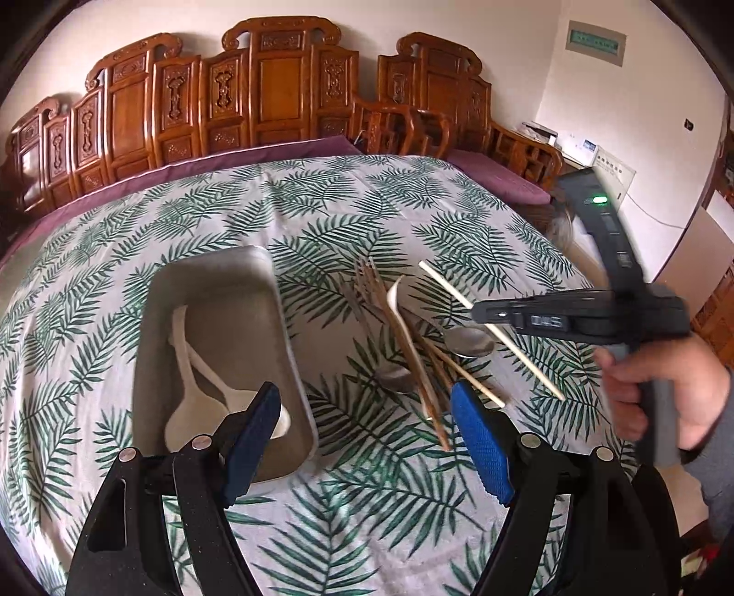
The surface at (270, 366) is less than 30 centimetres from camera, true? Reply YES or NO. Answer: YES
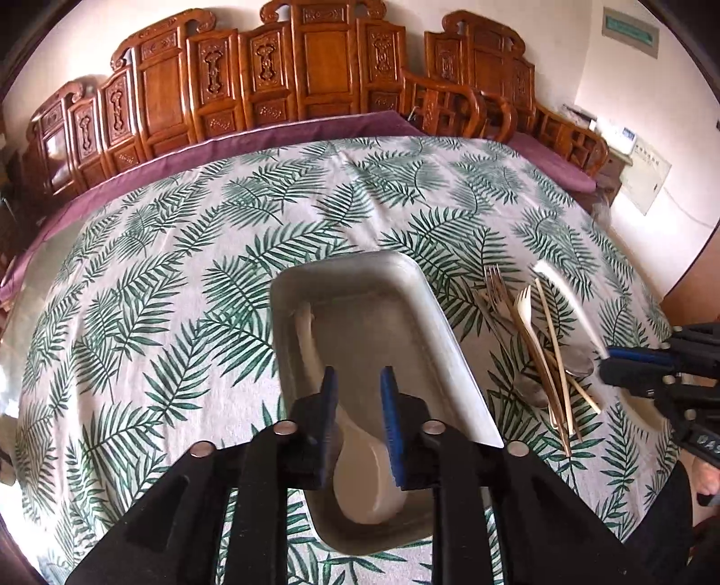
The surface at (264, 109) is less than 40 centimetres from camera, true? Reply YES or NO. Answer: NO
